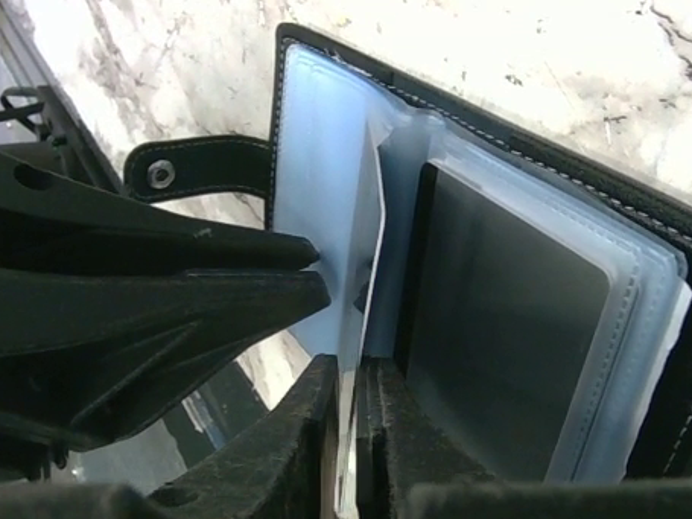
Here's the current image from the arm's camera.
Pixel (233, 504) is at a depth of 6.8 centimeters.
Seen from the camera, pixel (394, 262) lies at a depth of 16.3 centimeters.
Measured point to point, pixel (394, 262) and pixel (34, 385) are 9.6 centimeters apart.
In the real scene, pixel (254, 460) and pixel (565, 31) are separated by 9.4 centimeters, point to point.
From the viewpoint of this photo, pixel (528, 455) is 13.4 centimeters away.
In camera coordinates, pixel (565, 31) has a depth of 12.3 centimeters.
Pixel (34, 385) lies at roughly 17.0 centimeters from the camera.
